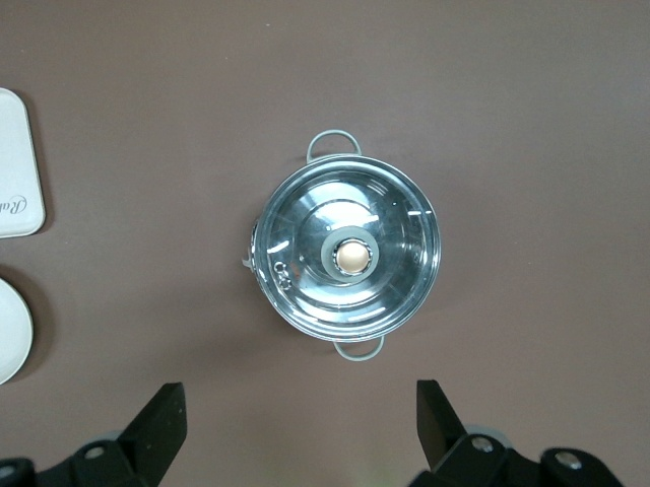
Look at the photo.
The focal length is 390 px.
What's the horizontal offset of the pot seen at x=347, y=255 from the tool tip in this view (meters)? Roughly 0.037 meters right for the pot seen at x=347, y=255.
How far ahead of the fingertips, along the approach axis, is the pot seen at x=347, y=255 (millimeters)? Looks like 292 millimeters.
